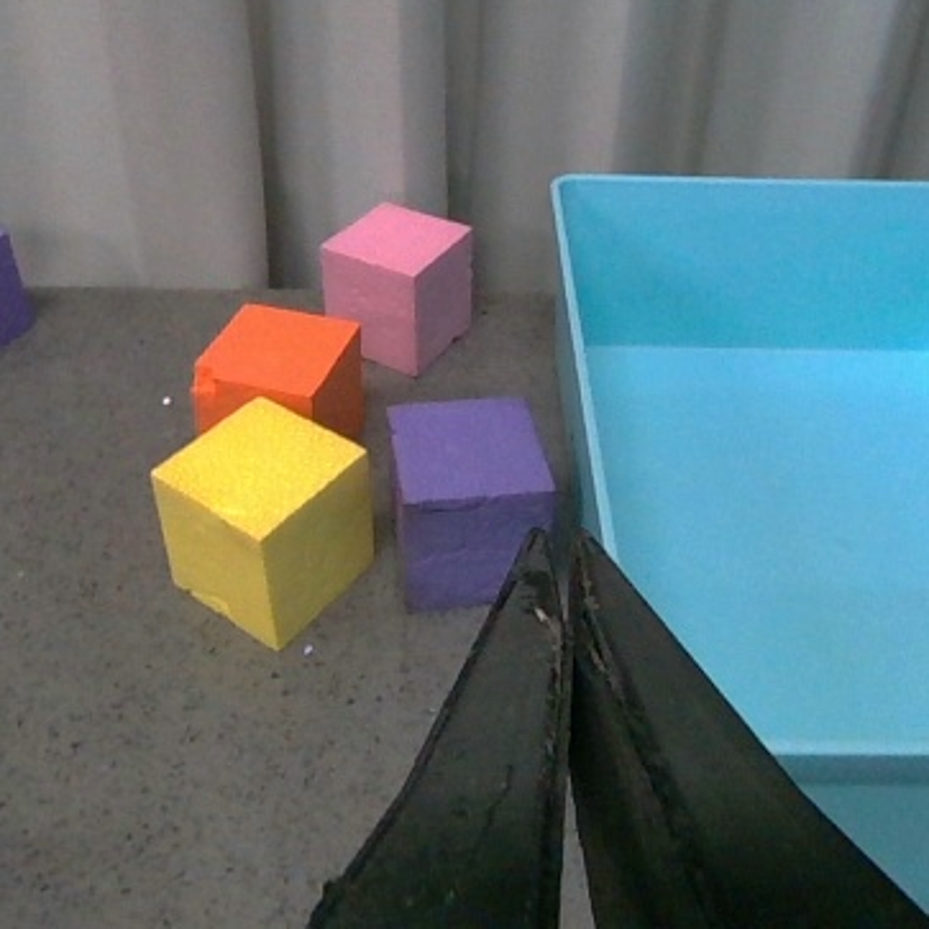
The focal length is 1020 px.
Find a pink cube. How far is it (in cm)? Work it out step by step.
Pixel: (400, 264)
Edges: (392, 366), (398, 205)
Apparent size = sqrt((398 - 392)^2 + (366 - 205)^2) = 161 px
True size ≈ 9.2 cm
Distance from the camera = focal length * true size / apparent size = 1020 * 9.2 / 161 = 58.3 cm
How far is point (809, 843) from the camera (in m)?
0.06
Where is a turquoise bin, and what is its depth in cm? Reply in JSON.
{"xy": [922, 482], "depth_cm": 47.6}
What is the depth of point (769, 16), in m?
0.59
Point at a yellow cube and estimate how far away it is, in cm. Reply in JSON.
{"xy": [262, 500], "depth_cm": 37.2}
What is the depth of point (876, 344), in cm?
56.4
